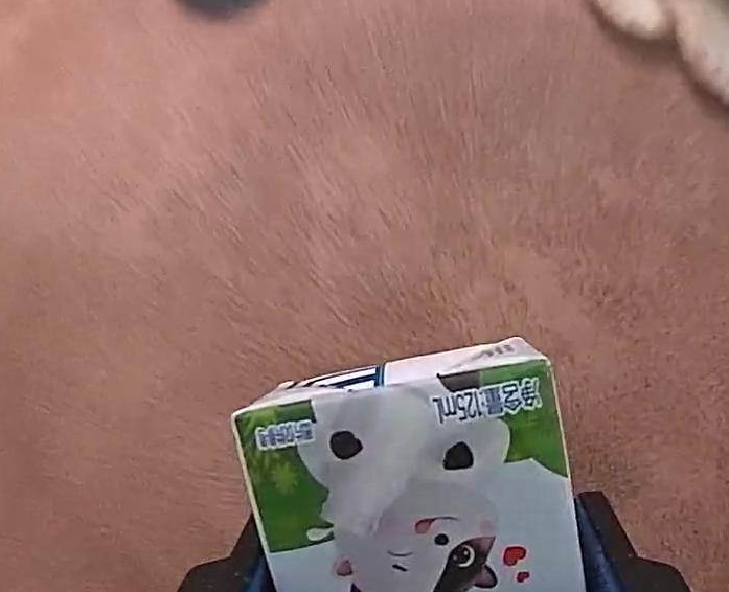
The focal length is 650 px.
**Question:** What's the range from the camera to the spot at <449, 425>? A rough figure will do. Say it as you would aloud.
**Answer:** Eighty-eight millimetres.

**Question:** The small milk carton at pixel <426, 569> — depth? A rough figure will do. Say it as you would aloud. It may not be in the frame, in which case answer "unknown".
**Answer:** Eighty-six millimetres.

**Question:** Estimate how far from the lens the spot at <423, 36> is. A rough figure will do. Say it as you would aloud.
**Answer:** One hundred sixty-one millimetres.

